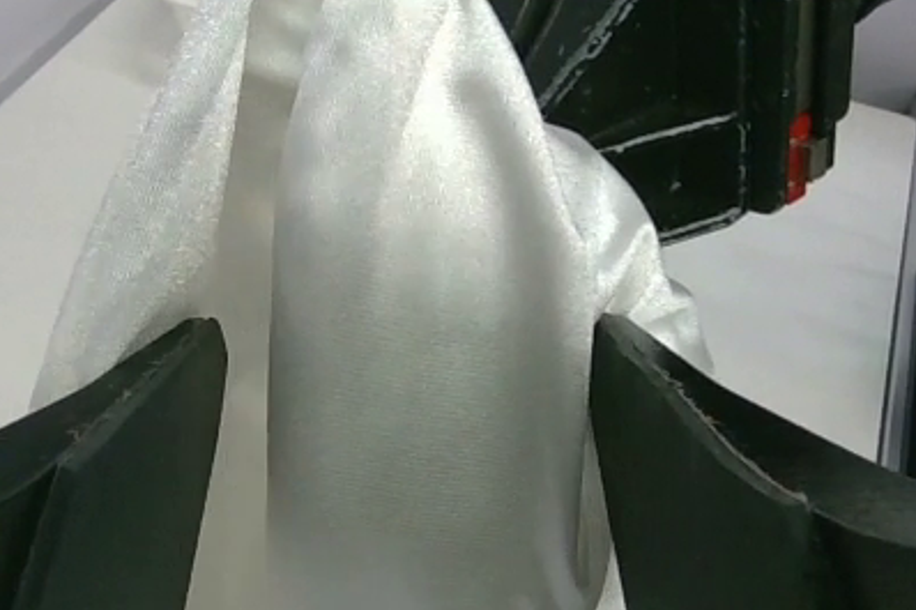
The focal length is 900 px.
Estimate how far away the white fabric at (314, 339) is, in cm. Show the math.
Real size ~ 8.3 cm
Edges: (91, 242), (591, 460)
Size in the image = sqrt((591 - 91)**2 + (460 - 242)**2) = 545 px
Distance = focal length * real size / size in the image = 900 * 8.3 / 545 = 13.7 cm
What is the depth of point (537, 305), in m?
0.138
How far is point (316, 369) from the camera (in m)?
0.137
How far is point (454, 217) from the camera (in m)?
0.137
